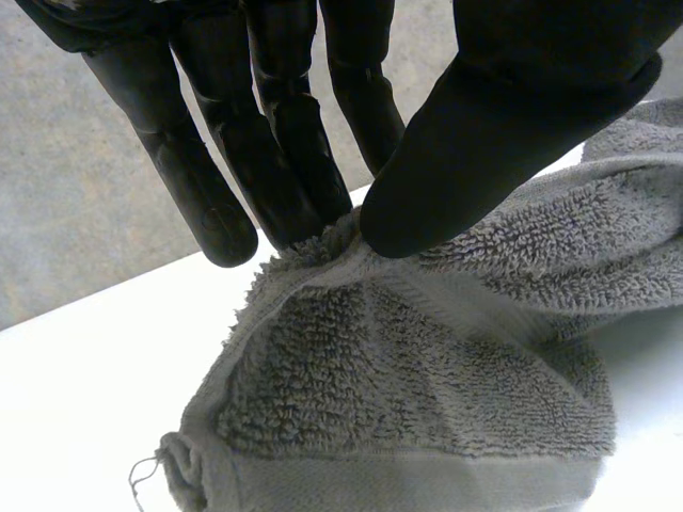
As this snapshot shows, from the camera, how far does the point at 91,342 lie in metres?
0.51

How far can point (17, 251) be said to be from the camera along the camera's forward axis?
59.3 cm

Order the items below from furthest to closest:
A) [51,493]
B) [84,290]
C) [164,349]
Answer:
[84,290] → [164,349] → [51,493]

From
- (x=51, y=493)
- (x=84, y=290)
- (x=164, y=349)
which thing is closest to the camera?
(x=51, y=493)

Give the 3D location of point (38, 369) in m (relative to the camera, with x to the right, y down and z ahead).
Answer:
(-0.353, 0.128, 0.483)

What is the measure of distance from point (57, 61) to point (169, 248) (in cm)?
29.2

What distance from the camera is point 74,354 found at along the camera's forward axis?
497mm

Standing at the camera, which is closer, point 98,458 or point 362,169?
point 98,458

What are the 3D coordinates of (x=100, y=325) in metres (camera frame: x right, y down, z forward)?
(-0.317, 0.087, 0.546)

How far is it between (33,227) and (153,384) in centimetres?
35.4

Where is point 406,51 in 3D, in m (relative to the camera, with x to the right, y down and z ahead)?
(0.113, -0.370, 0.740)

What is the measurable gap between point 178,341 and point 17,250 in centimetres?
32.5

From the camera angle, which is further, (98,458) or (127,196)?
(127,196)

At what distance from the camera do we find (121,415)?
1.261 feet

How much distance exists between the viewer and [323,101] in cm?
70.8

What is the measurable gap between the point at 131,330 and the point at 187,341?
0.340 ft

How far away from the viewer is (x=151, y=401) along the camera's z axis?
39.3 centimetres

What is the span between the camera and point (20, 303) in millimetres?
614

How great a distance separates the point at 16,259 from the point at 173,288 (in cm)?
23.2

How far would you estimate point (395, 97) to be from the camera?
0.76m

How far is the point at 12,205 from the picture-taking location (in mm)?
576
